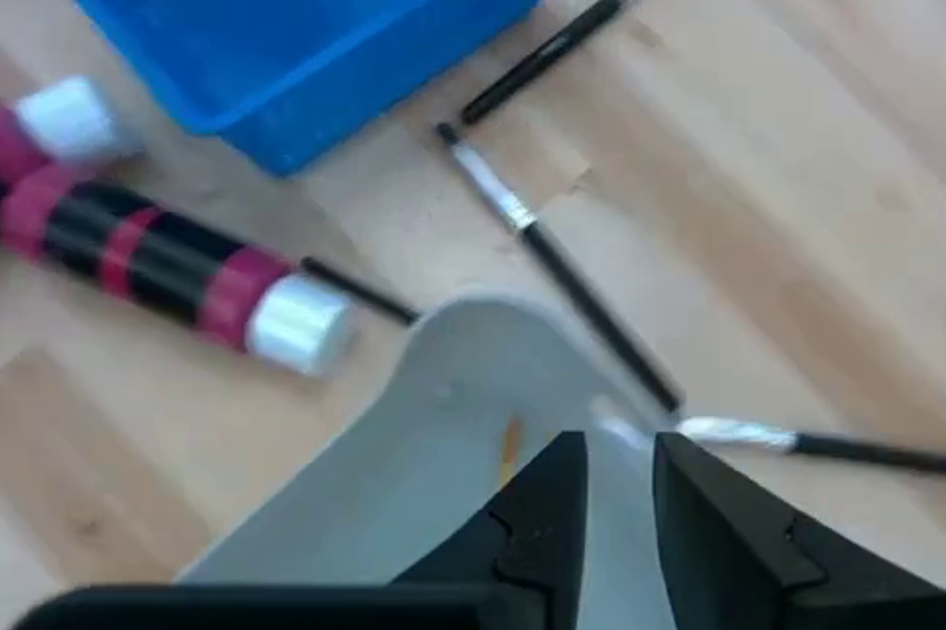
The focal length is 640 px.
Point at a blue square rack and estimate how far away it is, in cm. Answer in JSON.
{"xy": [340, 59], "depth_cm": 18.0}
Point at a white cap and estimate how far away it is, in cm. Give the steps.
Location: (301, 316)
Edge pixels: (255, 306), (348, 343)
Size in the image = sqrt((348 - 255)^2 + (343 - 306)^2) = 100 px
Physical size ≈ 2.9 cm
Distance from the camera = focal length * physical size / size in the image = 640 * 2.9 / 100 = 18.6 cm
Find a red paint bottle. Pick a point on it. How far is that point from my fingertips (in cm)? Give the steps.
Where the fingertips would meet: pixel (624, 458), depth ≈ 10.9 cm
Red paint bottle: pixel (79, 224), depth ≈ 18.4 cm
Ahead = object depth - fingertip depth = 18.4 - 10.9 = 7.5 cm
Right of the fingertips ≈ -15.2 cm
Down from the fingertips ≈ -5.5 cm
Distance = sqrt(ahead^2 + right^2 + down^2) = sqrt(7.5^2 + (-15.2)^2 + (-5.5)^2) = 17.8 cm
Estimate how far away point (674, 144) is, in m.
0.251
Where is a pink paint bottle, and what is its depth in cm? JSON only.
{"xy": [0, 140], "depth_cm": 18.7}
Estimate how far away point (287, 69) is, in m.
0.237
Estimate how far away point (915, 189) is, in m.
0.261
